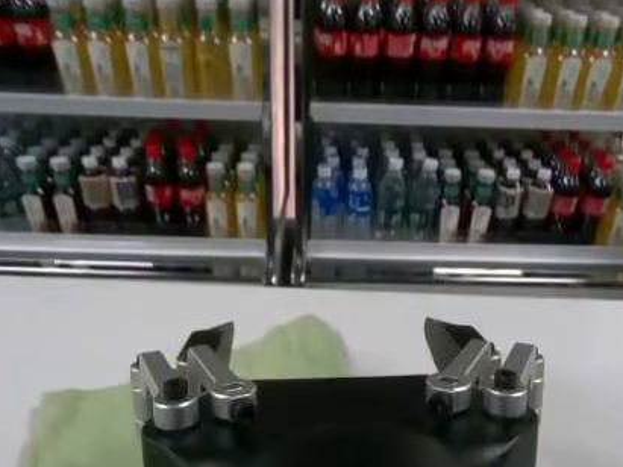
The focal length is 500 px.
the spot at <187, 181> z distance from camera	46.4 in.
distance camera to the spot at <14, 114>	54.5 in.
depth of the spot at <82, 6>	42.1 in.
